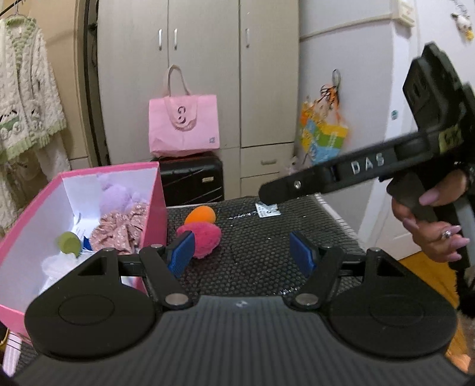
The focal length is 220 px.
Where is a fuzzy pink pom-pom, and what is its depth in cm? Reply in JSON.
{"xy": [207, 233], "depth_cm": 31.0}
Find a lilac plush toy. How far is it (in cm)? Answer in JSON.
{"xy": [116, 197], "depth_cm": 31.9}
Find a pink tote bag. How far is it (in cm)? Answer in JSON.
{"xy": [183, 126], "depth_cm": 92.6}
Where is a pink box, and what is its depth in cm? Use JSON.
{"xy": [68, 201], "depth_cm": 32.5}
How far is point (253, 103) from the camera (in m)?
1.103
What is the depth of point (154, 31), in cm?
78.6
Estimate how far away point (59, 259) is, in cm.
23.9
